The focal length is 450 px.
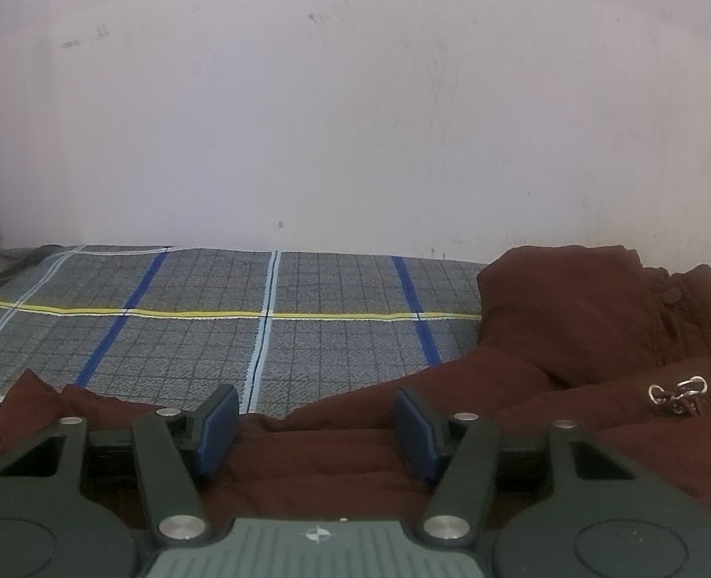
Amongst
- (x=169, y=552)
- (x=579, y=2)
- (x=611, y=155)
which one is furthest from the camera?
(x=611, y=155)

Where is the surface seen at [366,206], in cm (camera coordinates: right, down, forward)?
(1.1, -7.5, 40.6)

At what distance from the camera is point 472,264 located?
15.96 inches

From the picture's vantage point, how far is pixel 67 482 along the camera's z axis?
62 millimetres

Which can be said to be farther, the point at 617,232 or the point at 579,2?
the point at 617,232

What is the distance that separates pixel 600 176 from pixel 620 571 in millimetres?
417

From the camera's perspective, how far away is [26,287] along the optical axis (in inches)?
12.73

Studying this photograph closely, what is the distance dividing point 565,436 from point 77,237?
48.5 cm

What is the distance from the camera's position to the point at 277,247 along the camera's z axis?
42.2 cm

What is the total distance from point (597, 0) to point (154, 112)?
430 millimetres

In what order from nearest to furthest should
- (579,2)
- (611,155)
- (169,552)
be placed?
(169,552) → (579,2) → (611,155)

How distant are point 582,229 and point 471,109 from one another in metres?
0.162

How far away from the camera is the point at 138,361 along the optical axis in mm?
253

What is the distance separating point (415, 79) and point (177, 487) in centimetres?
36.8

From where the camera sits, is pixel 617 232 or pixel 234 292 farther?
pixel 617 232

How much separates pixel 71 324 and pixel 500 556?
1.052ft

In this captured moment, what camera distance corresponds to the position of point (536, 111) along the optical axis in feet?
1.187

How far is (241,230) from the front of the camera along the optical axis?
416 millimetres

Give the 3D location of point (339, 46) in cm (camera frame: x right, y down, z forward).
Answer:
(-1.0, -20.7, 34.5)

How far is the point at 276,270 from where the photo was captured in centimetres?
37.6

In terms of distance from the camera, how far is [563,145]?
37.3 centimetres

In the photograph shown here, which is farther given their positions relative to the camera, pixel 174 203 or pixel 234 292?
pixel 174 203

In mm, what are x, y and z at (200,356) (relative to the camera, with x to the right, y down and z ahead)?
(-95, 42, 265)
